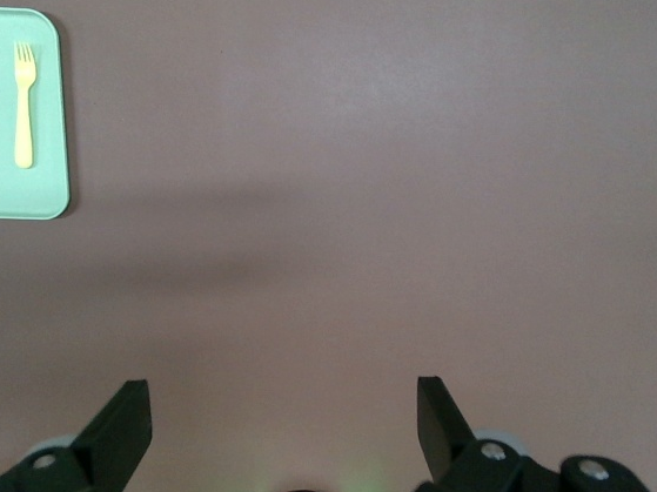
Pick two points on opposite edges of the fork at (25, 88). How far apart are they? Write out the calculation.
Actual size: about 15.9 cm
Opposite edges: (25, 42), (25, 168)
Apparent size = 168 - 42 = 126 px
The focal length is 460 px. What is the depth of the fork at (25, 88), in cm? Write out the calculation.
Depth = focal length * actual size / apparent size = 460 * 15.9 / 126 = 58.0 cm
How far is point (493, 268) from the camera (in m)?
0.644
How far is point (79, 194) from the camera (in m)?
0.614
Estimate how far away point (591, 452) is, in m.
0.709
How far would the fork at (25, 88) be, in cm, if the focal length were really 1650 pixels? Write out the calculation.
Depth = focal length * actual size / apparent size = 1650 * 15.9 / 126 = 208.2 cm
